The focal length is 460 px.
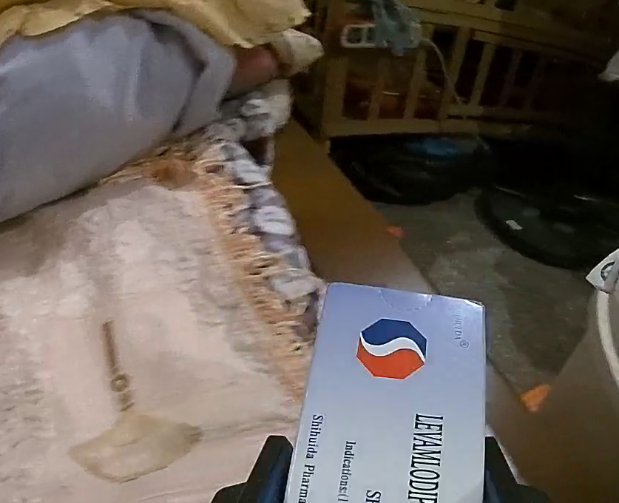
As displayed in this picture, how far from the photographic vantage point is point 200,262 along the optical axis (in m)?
0.272

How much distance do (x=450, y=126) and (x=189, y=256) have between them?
952 millimetres

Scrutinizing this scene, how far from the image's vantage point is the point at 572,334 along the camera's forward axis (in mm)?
859

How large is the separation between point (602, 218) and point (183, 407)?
4.317 ft

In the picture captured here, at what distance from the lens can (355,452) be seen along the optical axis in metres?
0.095

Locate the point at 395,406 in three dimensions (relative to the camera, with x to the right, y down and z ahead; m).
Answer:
(0.020, 0.036, 0.101)

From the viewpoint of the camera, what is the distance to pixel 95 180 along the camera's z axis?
339 mm

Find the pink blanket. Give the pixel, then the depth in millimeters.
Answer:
[18, 450], 190 millimeters

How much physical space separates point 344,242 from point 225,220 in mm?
83

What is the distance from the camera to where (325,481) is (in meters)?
0.091

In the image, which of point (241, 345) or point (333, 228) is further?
point (333, 228)

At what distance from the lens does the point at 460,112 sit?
1049 mm

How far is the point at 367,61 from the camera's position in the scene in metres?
0.914

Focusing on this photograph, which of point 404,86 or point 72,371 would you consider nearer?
point 72,371

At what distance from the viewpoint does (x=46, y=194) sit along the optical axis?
1.020 ft

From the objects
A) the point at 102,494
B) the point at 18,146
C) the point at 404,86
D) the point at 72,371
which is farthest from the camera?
the point at 404,86

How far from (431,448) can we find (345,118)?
37.70 inches

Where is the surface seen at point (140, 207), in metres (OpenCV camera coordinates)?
(-0.121, -0.035, 0.313)
